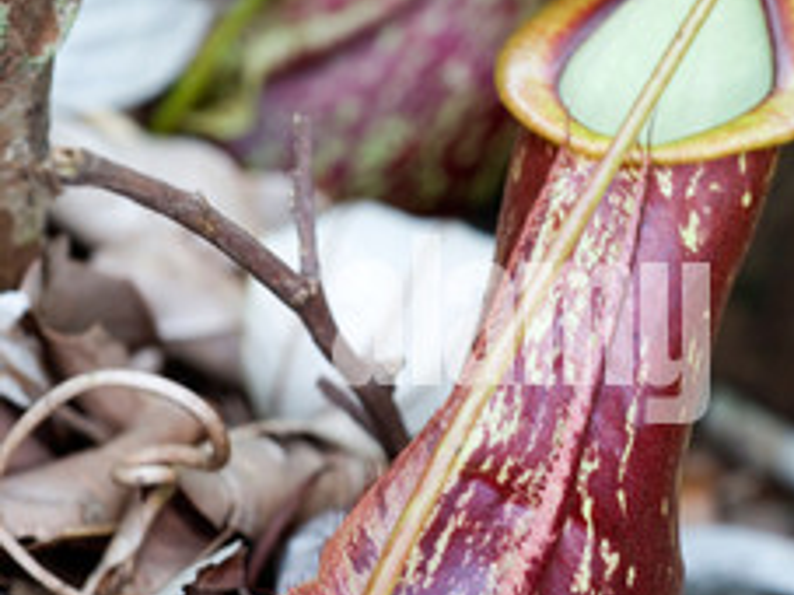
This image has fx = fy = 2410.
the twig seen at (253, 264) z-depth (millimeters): 299
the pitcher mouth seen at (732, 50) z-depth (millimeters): 318
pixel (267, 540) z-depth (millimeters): 335
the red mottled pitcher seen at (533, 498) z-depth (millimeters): 286
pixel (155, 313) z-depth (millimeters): 370
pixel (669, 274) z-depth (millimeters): 294
